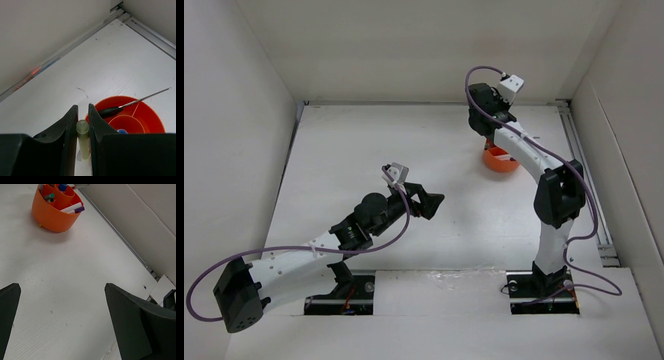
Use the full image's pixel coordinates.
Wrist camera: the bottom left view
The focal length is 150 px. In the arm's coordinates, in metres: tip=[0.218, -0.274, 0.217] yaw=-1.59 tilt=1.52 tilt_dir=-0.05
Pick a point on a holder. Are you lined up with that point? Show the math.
Holder: at (49, 213)
Where the gripper would land if it went straight down: (21, 332)
Gap right in the image ≈ 0.012 m
Gap up in the image ≈ 0.299 m
Image right, in the arm's axes = (cos(yaw), sin(yaw)) = (cos(-1.59), sin(-1.59)) = (-0.019, -1.000)
Image up, in the arm's axes = (-sin(yaw), cos(yaw)) = (1.000, -0.019)
Move = gap right × image right + gap up × image up = 0.012 × (-0.019, -1.000) + 0.299 × (1.000, -0.019) = (0.299, -0.018) m
Goal = tip + move = (0.218, -0.274) + (0.299, -0.018) = (0.517, -0.292) m
Length of the move = √(0.299² + (-0.018)²) = 0.300 m
Lined up (within 0.02 m)? 0.300 ≥ 0.02, so no
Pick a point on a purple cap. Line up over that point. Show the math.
Purple cap: at (80, 209)
Where the gripper would land if it went straight down: (21, 332)
Gap right in the image ≈ 0.096 m
Gap up in the image ≈ 0.334 m
Image right, in the arm's axes = (cos(yaw), sin(yaw)) = (cos(-1.59), sin(-1.59)) = (-0.019, -1.000)
Image up, in the arm's axes = (-sin(yaw), cos(yaw)) = (1.000, -0.019)
Move = gap right × image right + gap up × image up = 0.096 × (-0.019, -1.000) + 0.334 × (1.000, -0.019) = (0.332, -0.102) m
Goal = tip + move = (0.218, -0.274) + (0.332, -0.102) = (0.550, -0.376) m
Length of the move = √(0.332² + (-0.102)²) = 0.347 m
Lined up already (within 0.02 m)? 0.347 ≥ 0.02, so no
